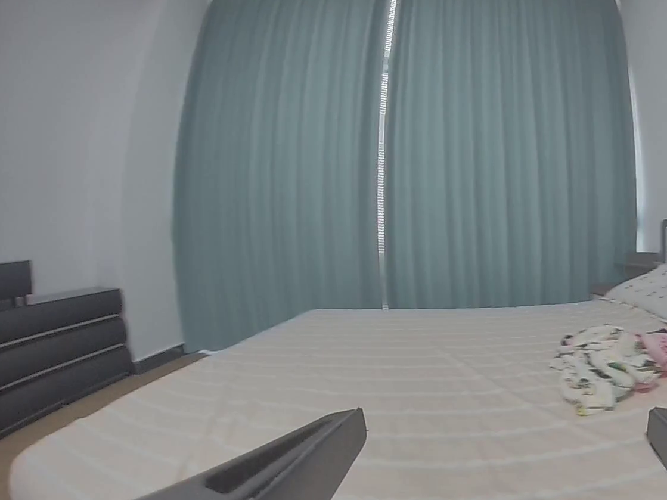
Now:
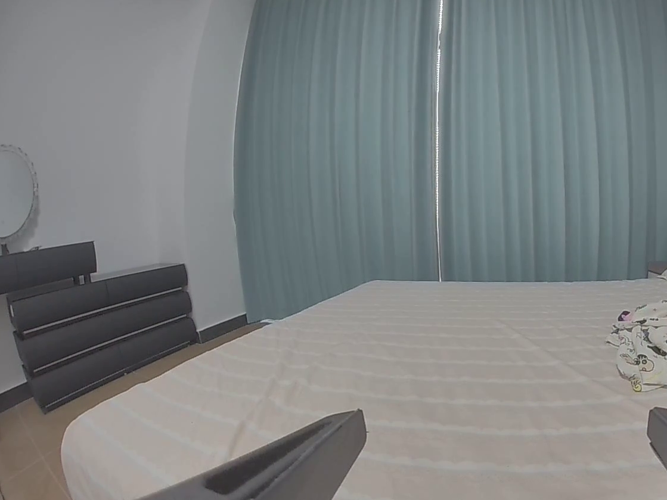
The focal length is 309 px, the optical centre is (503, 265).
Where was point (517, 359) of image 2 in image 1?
[462, 389]
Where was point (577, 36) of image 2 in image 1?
[522, 66]
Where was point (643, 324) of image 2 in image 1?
[585, 348]
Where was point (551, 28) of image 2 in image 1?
[497, 57]
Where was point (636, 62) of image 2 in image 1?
[578, 92]
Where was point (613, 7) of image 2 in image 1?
[558, 38]
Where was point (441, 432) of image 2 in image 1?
[387, 468]
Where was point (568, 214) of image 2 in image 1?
[511, 240]
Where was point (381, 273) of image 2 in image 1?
[322, 301]
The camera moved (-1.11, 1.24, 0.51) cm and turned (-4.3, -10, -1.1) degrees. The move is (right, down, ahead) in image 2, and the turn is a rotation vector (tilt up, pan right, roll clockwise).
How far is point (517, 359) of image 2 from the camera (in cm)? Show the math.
Same point in image 1: (462, 389)
Lens distortion: small
Corrected for the turn = (462, 389) rotated by (4.3, 10, 1.1) degrees = (514, 362)
Shift in x = 514 - 517 = -3 px, too small to triangulate
Estimated depth ≈ 67.9 cm
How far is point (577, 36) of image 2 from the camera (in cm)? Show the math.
Same point in image 1: (522, 66)
Lens distortion: too large to triangulate
Estimated depth ≈ 169.0 cm
